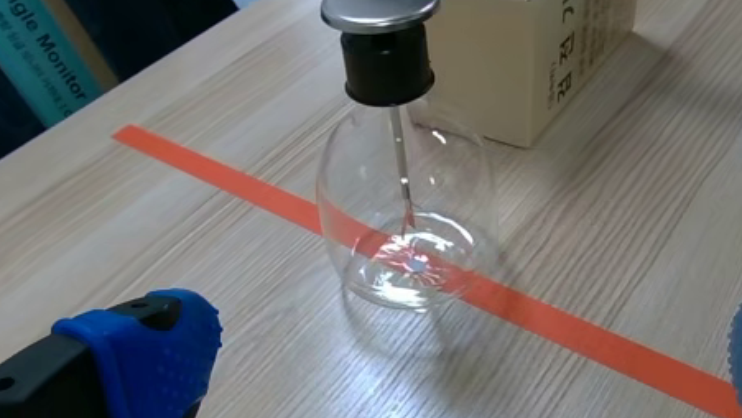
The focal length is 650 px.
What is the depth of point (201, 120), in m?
0.500
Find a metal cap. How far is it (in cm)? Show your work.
Location: (384, 2)
Opposite edges: (321, 4), (438, 4)
Span in pixels = 438 - 321 = 117 px
True span ≈ 4.7 cm
Distance from the camera = focal length · true span / span in pixels = 650 · 4.7 / 117 = 26.1 cm
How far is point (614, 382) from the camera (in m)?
0.306
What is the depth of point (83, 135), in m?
0.510
